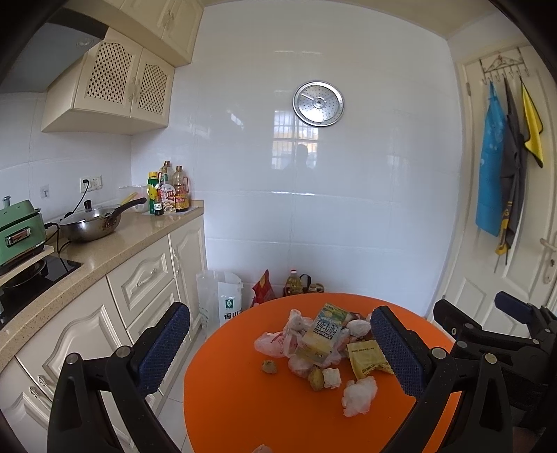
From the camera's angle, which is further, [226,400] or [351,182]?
[351,182]

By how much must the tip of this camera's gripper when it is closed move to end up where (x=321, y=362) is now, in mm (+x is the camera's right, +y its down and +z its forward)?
(80, 195, 202)

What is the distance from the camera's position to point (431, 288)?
1.095m

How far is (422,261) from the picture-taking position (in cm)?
107.9

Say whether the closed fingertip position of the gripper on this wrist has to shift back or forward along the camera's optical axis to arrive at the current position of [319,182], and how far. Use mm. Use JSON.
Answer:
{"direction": "forward", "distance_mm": 1030}

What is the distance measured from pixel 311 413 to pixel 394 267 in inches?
43.95

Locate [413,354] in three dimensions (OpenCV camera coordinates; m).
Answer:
(0.056, 0.049, 0.065)

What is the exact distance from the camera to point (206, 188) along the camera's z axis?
126.1 cm

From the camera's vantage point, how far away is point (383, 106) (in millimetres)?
907

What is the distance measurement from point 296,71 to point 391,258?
1.211 metres

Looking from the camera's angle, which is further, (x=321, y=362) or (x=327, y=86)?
(x=327, y=86)

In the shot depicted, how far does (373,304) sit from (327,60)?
4.021 ft

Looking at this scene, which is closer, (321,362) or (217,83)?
(321,362)

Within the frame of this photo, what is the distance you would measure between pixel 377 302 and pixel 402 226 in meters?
0.755

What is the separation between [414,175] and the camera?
965 mm

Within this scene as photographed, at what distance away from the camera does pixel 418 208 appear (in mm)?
1011

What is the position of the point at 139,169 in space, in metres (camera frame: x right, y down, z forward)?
(-0.884, -0.410, 1.148)

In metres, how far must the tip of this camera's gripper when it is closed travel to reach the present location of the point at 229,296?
1.019

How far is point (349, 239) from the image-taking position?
3.943 feet

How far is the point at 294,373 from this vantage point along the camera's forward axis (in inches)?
13.40

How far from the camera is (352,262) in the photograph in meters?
1.234

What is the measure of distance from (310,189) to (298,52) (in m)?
0.844

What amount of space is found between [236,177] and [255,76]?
63.4 cm

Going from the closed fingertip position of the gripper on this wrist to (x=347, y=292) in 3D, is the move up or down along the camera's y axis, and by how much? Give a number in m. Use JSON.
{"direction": "down", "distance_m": 0.339}

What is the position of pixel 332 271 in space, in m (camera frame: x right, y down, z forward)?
(0.343, 0.232, 1.290)
